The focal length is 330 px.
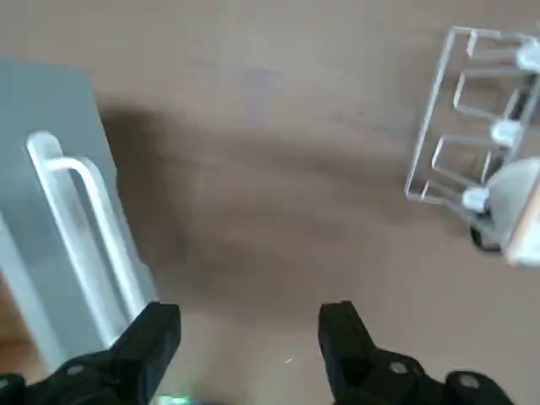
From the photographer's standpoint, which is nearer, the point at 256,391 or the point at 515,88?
the point at 515,88

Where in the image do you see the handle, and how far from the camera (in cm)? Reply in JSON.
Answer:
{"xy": [85, 228], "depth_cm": 26.7}

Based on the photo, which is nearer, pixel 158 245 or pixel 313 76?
pixel 313 76

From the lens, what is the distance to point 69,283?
0.838 feet

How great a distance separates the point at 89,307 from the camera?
0.270 m

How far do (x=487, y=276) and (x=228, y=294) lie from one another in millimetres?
431

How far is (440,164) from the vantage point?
473mm

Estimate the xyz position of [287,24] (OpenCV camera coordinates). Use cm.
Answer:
(2.0, -24.3, 43.2)

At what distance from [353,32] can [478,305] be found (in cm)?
47.7

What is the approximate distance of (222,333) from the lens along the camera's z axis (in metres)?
0.598

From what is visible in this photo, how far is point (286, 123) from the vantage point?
0.472m

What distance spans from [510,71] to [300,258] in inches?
15.55

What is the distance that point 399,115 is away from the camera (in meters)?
0.458

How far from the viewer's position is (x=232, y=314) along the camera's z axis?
1.913 ft

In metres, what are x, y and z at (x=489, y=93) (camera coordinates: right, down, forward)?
(0.296, -0.154, 0.441)

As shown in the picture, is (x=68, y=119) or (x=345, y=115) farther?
(x=345, y=115)

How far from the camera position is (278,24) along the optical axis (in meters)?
0.433

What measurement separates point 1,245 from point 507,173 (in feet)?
1.629
